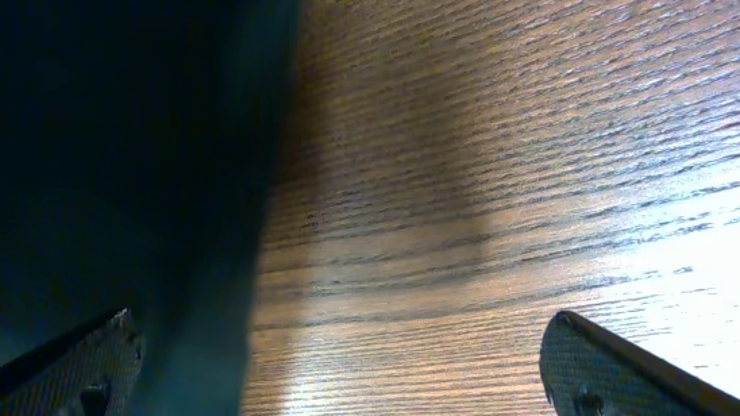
Which direction, left or right, aligns the end effector with the black fabric at (89, 133)?
Hmm, left.
Along the gripper's pointing direction, how far is the fingertip plane from the black fabric at (89, 133), in centimeters?
That'd be 8.2 centimetres.
wrist view, fingers at the black fabric at (89, 133), up or down?
Move up in the image.
